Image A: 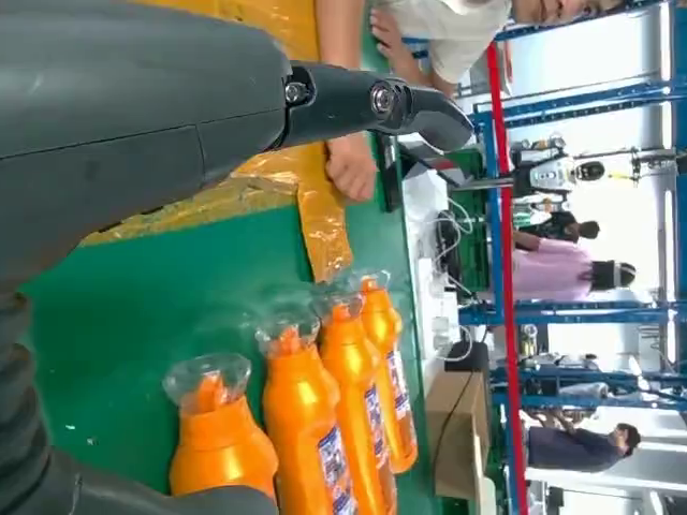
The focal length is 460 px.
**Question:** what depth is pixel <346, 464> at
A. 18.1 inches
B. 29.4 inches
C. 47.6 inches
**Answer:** A

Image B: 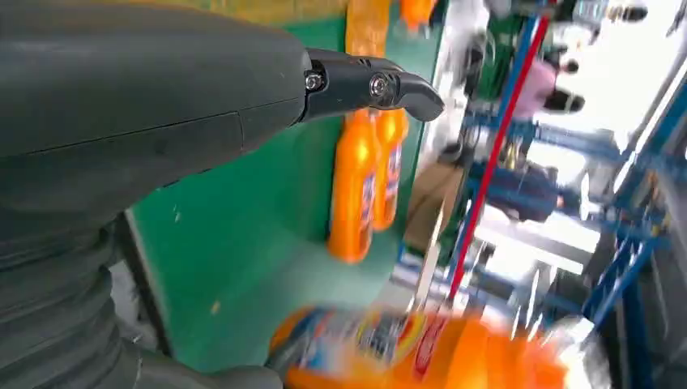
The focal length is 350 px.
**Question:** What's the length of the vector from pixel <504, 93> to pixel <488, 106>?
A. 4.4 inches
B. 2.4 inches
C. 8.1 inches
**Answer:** A

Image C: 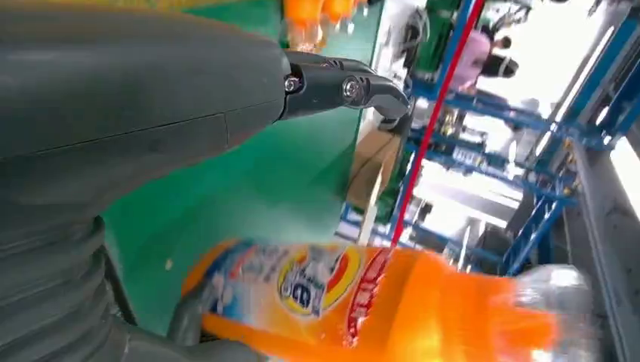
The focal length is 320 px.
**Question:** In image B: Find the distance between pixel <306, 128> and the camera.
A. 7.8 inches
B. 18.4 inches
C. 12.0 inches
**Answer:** B

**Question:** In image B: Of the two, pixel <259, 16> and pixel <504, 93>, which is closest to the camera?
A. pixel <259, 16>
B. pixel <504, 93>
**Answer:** A

